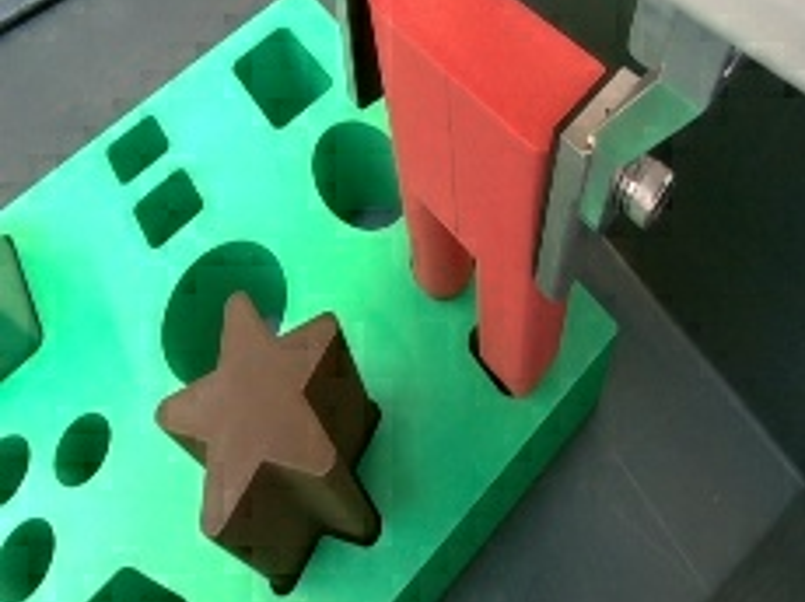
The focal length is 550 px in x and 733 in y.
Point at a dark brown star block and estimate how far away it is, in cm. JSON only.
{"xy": [281, 428], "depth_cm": 14.8}
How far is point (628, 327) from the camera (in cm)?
25.4
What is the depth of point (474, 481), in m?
0.185
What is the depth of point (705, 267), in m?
0.232
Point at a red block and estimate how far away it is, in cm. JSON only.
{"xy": [481, 89], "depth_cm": 11.6}
